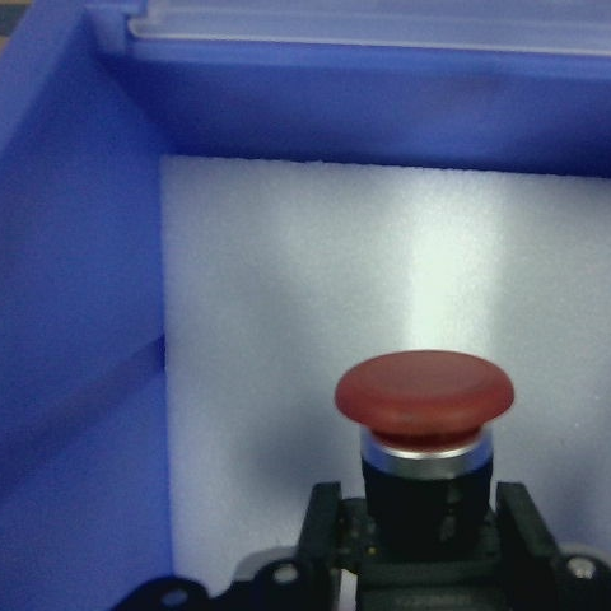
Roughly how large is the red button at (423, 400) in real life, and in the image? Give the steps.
Actual size ~ 4.3 cm
Edges: (335, 400), (513, 400)
Size in pixels = 513 - 335 = 178 px
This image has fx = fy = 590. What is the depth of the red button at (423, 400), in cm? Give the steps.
Distance = focal length * actual size / size in pixels = 590 * 4.3 / 178 = 14.3 cm
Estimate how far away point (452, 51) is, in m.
0.124
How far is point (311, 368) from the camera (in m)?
0.178
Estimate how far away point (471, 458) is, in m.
0.135
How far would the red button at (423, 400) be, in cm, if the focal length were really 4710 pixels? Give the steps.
Distance = focal length * actual size / size in pixels = 4710 * 4.3 / 178 = 113.8 cm
